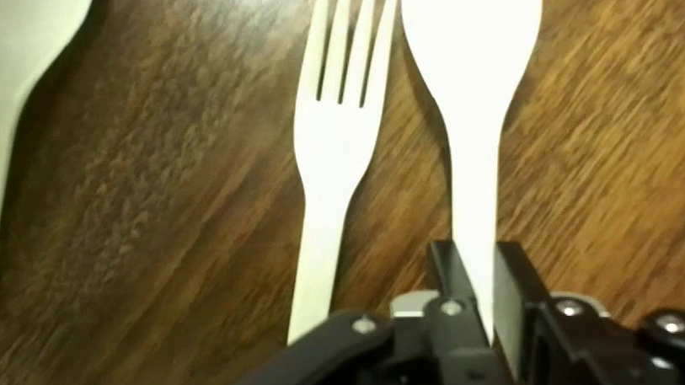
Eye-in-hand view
In this picture, how far from the camera is the spot at pixel (497,275)?
Options: 33.0 cm | 7.8 cm | 16.0 cm
16.0 cm
In this picture, how far from the camera is the spot at pixel (222,185)?
Options: 18.0 cm | 32.9 cm | 9.9 cm
18.0 cm
In this picture, how far from the camera is the pale cream spoon at (473,7)?
Options: 4.9 cm | 7.4 cm | 11.2 cm | 16.9 cm
16.9 cm
In this picture, how far from the camera is the plastic fork at (338,142)?
Options: 17.8 cm | 29.2 cm
17.8 cm
